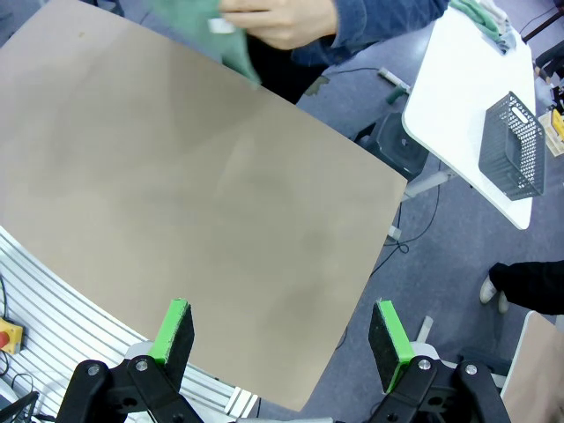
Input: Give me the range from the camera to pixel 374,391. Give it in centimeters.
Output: 154.1 centimeters
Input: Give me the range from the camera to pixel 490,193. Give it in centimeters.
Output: 84.0 centimeters
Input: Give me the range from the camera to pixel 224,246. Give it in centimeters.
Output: 61.8 centimeters
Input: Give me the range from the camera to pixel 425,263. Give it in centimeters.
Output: 175.3 centimeters
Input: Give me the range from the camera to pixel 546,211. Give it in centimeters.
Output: 222.2 centimeters
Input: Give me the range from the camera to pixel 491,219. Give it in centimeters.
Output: 196.7 centimeters
